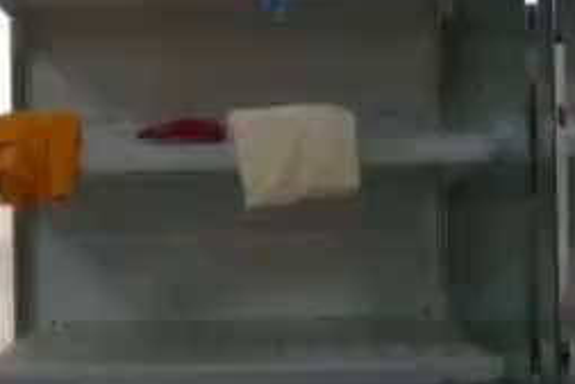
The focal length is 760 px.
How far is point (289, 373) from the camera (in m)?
1.214
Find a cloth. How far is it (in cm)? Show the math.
Pixel: (298, 160)
Edge pixels: (236, 160), (356, 148)
Size in pixels = √((356 − 236)² + (160 − 148)²) = 121 px
Real size ≈ 19.3 cm
Distance from the camera = focal length × real size / size in pixels = 760 × 19.3 / 121 = 121.2 cm
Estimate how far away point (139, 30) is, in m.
1.588
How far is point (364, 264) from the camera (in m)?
1.581
